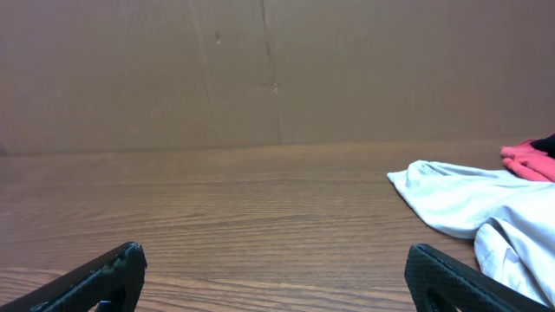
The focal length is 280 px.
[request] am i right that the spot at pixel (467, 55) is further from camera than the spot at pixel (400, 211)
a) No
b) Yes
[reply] b
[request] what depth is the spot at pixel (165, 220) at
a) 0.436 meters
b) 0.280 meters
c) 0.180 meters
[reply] a
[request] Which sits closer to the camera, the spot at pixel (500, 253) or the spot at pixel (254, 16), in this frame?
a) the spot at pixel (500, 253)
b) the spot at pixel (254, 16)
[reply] a
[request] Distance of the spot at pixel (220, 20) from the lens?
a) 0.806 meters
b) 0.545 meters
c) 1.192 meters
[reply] b
